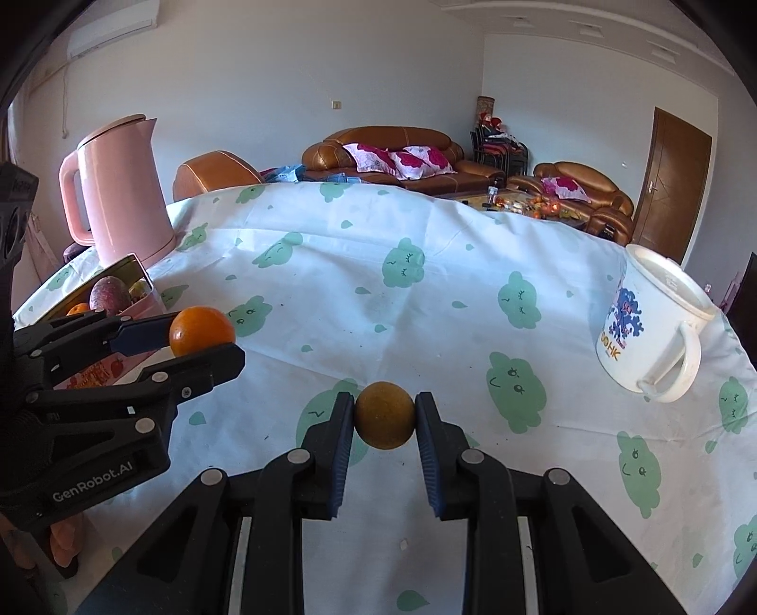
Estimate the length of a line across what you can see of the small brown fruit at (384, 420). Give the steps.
Real span: about 2.8 cm
Opposite edges: (384, 381), (384, 450)
Apparent span = 450 - 381 = 69 px
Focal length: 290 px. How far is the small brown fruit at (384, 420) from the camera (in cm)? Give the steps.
Distance = focal length * real span / apparent span = 290 * 2.8 / 69 = 11.8 cm
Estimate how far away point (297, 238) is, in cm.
31.9
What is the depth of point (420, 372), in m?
0.187
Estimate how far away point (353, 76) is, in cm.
209.4
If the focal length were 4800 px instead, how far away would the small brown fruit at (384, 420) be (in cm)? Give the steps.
Distance = focal length * real span / apparent span = 4800 * 2.8 / 69 = 194.8 cm
